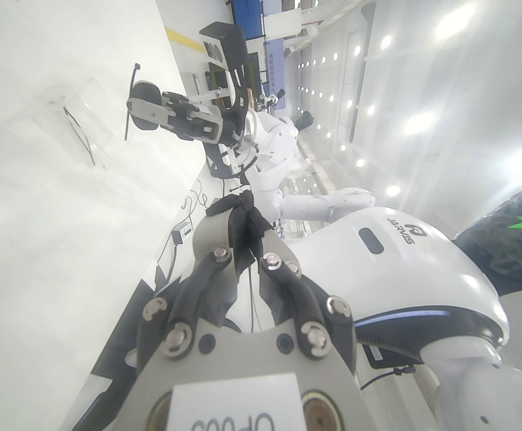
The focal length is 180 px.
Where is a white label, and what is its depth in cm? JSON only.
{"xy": [265, 403], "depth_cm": 4.6}
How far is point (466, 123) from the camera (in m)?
2.721
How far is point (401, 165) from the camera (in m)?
3.822
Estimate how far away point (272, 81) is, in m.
5.589
